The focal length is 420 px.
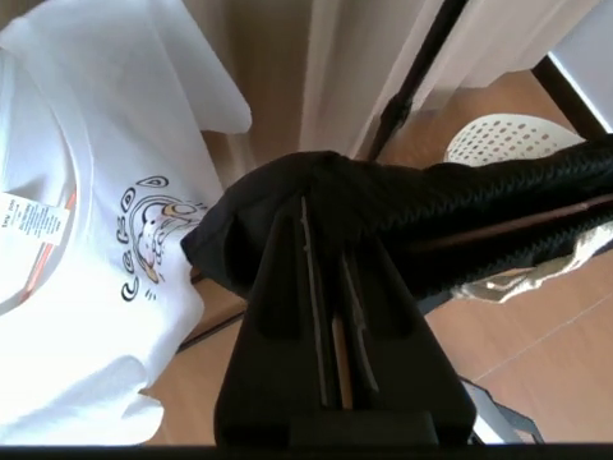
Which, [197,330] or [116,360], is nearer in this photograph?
[116,360]

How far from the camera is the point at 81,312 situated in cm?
38.9

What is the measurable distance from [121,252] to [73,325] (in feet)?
0.310

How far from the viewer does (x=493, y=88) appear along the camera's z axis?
153.8cm

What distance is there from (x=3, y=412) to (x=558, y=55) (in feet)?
5.721

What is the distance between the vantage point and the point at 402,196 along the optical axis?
116 mm

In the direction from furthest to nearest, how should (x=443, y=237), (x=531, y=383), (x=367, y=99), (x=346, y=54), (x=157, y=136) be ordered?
(x=531, y=383) → (x=367, y=99) → (x=346, y=54) → (x=157, y=136) → (x=443, y=237)

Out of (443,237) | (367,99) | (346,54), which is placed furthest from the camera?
(367,99)

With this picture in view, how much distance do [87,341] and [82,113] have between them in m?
0.244

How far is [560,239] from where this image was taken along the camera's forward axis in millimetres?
137

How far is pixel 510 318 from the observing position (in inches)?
53.86

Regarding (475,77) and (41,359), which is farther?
(475,77)

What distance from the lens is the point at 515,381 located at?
131.6cm

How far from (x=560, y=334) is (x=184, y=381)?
1.186 metres

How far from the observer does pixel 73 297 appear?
36.7cm

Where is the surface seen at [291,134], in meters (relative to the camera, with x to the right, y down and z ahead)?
(-0.036, -0.223, 0.980)

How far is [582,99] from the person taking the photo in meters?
1.427

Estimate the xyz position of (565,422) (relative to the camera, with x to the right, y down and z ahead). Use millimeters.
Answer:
(779, 580, 1288)

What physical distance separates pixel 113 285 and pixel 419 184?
1.307 ft

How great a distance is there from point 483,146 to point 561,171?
1.228 metres

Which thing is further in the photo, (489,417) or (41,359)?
(489,417)

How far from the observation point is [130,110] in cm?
36.4

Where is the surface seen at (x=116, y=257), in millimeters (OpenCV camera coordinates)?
(-203, 29, 437)
